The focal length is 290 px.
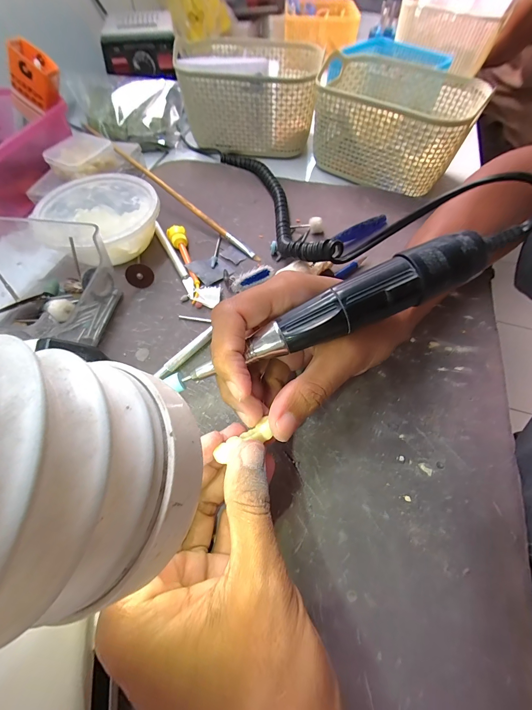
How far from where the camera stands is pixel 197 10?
21.15 inches

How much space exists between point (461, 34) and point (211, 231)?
57.3 cm

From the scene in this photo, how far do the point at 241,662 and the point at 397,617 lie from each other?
102mm

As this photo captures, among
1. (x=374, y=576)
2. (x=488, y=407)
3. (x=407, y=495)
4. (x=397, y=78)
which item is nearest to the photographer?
(x=374, y=576)

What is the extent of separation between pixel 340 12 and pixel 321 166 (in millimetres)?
410

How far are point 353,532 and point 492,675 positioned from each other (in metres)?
0.082

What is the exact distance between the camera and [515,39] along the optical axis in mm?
622

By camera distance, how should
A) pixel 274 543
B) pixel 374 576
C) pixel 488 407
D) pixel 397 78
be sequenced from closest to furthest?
pixel 274 543
pixel 374 576
pixel 488 407
pixel 397 78

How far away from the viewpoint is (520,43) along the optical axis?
2.097ft

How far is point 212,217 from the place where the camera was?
1.055ft

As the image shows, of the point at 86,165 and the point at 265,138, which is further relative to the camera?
the point at 265,138

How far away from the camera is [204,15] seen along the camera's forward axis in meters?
0.551

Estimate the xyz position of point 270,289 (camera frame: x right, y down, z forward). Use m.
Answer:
(0.002, -0.034, 0.153)

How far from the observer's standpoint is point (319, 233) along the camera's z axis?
0.305 metres

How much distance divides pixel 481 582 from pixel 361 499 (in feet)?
0.231

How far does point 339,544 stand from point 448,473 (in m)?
0.084

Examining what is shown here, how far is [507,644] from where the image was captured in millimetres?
145

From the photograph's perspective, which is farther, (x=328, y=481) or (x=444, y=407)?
(x=444, y=407)

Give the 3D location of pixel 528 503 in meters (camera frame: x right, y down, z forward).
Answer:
(0.204, 0.115, 0.227)

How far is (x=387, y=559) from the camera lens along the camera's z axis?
0.537ft

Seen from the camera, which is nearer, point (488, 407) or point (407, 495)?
point (407, 495)

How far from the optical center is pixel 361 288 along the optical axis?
0.467 feet

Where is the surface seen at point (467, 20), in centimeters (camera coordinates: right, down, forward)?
(31.6, -52.3, 45.8)
